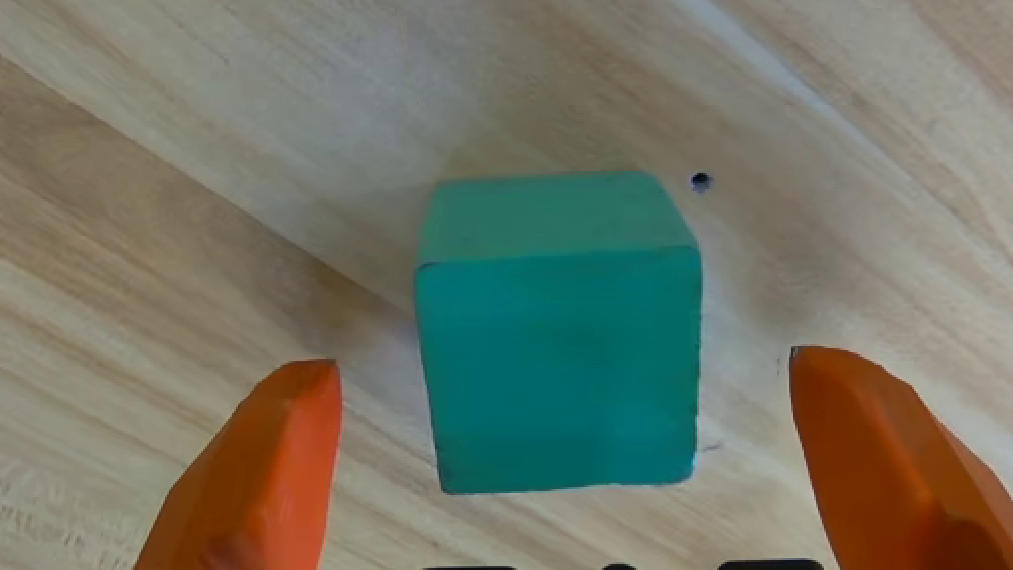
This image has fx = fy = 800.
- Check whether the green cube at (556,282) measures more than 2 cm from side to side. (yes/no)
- Yes
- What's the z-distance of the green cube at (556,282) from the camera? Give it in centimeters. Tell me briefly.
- Relative to the camera, the green cube at (556,282) sits at a depth of 11.1 cm.
